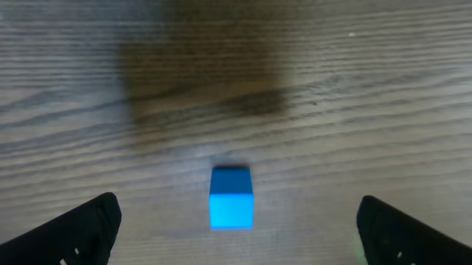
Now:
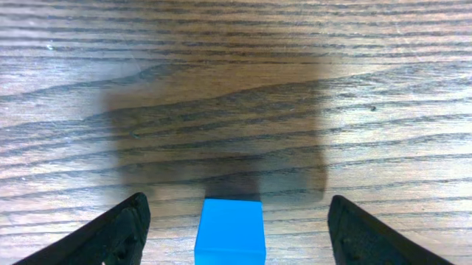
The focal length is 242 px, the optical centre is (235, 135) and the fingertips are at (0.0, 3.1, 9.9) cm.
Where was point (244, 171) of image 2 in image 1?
[237, 148]
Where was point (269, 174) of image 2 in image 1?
[254, 149]
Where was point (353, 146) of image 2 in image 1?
[305, 127]
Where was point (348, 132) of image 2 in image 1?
[301, 119]
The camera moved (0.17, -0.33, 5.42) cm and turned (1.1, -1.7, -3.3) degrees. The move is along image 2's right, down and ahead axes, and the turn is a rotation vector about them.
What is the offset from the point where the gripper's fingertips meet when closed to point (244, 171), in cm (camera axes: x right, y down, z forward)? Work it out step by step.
Match in image 1: (237, 148)
Lens distortion: small
Corrected for the turn = (237, 148) rotated by (-1.1, 1.7, 3.3) degrees = (243, 153)
Shift in y = 153 - 171 = -18 px
Pixels from centre = 153 - 135 = 18 px
Depth = (focal length × move down - pixels from centre × move ahead) / shift = (242 × (-0.33) - 18 × 5.42) / (-18) = (-79.86 - 97.56) / (-18) = -177.42 / (-18) = 9.9 cm
Right of the camera = (x - centre x) × depth / focal length = (244 - 235) × 9.9 / 242 = 0.4 cm
Down from the camera = (y - centre y) × depth / focal length = (171 - 135) × 9.9 / 242 = 1.5 cm
From the fingertips = (right, down, depth) - fingertips = (0.4, 1.5, 9.9) - (0.0, 3.1, 9.9) = (0.4, -1.6, 0.0) cm
Between the fingers? maybe
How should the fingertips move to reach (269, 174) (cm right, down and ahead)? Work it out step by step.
Match in image 1: (254, 149)
Lens distortion: small
Corrected for the turn = (254, 149) rotated by (-1.1, 1.7, 3.3) degrees = (260, 155)
Shift in y = 155 - 174 = -19 px
Pixels from centre = 155 - 135 = 20 px
Depth = (focal length × move down - pixels from centre × move ahead) / shift = (242 × (-0.33) - 20 × 5.42) / (-19) = (-79.86 - 108.4) / (-19) = -188.26 / (-19) = 9.9 cm
Right of the camera = (x - centre x) × depth / focal length = (269 - 235) × 9.9 / 242 = 1.4 cm
Down from the camera = (y - centre y) × depth / focal length = (174 - 135) × 9.9 / 242 = 1.6 cm
From the fingertips = (right, down, depth) - fingertips = (1.4, 1.6, 9.9) - (0.0, 3.1, 9.9) = (1.4, -1.5, 0.0) cm
Between the fingers? maybe
